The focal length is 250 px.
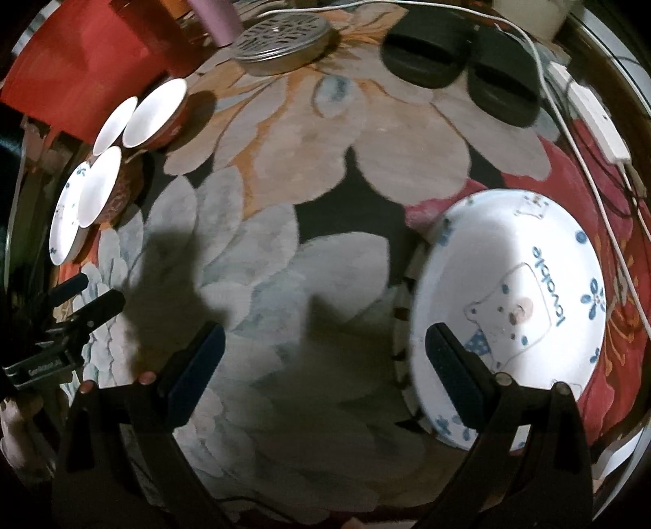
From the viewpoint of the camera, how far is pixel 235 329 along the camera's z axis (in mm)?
195

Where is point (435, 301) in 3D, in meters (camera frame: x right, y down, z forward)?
(0.066, 0.024, 0.133)

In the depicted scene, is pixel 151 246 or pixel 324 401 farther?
pixel 151 246

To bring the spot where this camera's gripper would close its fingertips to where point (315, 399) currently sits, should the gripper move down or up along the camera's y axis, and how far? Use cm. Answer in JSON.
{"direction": "down", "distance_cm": 7.2}

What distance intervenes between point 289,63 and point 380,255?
24.7 centimetres

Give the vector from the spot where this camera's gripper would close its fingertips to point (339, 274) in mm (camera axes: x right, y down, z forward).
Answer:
(13, -26, 58)

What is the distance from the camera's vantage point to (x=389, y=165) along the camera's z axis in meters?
0.196

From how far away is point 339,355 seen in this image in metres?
0.177

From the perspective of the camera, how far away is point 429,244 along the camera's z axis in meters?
0.143

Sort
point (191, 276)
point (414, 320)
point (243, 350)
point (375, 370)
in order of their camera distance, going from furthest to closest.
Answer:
point (191, 276) → point (243, 350) → point (375, 370) → point (414, 320)

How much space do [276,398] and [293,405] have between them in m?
0.015

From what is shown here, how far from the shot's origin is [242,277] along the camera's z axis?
0.202 meters

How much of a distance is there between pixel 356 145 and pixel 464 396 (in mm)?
204

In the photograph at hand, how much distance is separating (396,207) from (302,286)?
0.315ft

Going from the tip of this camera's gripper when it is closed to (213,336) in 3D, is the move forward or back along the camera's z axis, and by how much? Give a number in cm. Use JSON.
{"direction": "back", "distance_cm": 3.3}

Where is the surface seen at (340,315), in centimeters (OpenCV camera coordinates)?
(1.4, 4.1, 18.2)

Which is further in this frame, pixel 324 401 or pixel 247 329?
pixel 247 329

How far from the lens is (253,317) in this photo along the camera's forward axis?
0.194 meters

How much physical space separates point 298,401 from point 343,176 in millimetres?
187

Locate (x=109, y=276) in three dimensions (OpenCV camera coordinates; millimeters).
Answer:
(-277, 21, 240)

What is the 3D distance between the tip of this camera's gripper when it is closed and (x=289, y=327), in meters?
0.065

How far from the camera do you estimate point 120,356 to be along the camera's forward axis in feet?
0.709

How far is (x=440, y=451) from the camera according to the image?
5.61 inches

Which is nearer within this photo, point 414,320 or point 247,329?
point 414,320

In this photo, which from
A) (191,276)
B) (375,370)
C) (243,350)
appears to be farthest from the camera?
(191,276)

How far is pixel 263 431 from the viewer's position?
174 millimetres

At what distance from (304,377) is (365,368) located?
0.153 ft
